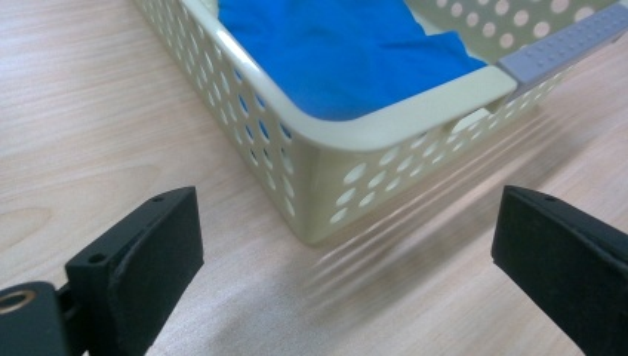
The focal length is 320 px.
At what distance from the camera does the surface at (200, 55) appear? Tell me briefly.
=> Seen from the camera, the surface at (200, 55) lies at a depth of 13.9 cm.
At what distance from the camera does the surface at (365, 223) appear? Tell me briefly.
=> Seen from the camera, the surface at (365, 223) lies at a depth of 15.6 cm.
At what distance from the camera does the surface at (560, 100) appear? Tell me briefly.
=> Seen from the camera, the surface at (560, 100) lies at a depth of 22.2 cm.
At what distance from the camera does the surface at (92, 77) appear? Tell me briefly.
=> Seen from the camera, the surface at (92, 77) lies at a depth of 19.8 cm.
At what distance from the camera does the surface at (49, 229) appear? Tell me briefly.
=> Seen from the camera, the surface at (49, 229) lies at a depth of 14.2 cm.
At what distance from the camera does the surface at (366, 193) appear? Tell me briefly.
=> Seen from the camera, the surface at (366, 193) lies at a depth of 13.1 cm.
